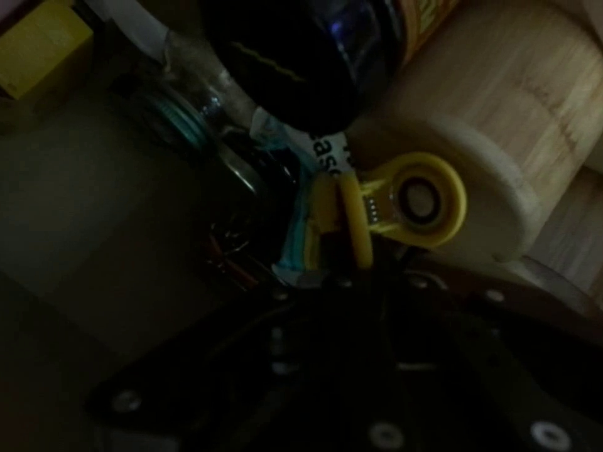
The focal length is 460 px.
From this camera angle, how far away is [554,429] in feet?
0.24

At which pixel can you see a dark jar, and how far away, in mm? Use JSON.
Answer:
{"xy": [301, 63], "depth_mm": 141}

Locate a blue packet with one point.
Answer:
[297, 226]

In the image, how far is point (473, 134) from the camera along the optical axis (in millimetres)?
152

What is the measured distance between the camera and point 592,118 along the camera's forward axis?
6.84 inches

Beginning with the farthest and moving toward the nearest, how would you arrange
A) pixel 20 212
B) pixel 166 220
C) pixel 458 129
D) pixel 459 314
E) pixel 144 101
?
pixel 166 220 → pixel 20 212 → pixel 144 101 → pixel 458 129 → pixel 459 314

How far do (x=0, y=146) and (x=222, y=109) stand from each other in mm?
199

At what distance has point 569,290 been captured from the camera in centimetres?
19.9

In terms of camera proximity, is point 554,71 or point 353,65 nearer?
point 353,65

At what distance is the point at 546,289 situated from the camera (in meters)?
0.20

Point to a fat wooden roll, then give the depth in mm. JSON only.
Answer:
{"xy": [502, 113], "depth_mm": 156}

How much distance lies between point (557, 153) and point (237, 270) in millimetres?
192

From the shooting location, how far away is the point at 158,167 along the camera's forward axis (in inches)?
14.72

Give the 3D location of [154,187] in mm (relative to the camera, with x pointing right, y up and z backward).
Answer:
(-122, 32, -373)

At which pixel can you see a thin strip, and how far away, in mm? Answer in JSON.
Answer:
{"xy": [356, 226], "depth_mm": 150}

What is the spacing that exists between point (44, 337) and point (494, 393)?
0.859 feet

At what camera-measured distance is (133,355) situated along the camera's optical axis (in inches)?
14.43

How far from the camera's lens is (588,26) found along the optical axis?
17.0 centimetres

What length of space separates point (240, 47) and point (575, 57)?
11.7 centimetres

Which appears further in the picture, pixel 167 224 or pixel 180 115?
pixel 167 224

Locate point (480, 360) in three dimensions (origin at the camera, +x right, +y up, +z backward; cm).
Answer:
(3.5, -2.6, -9.2)
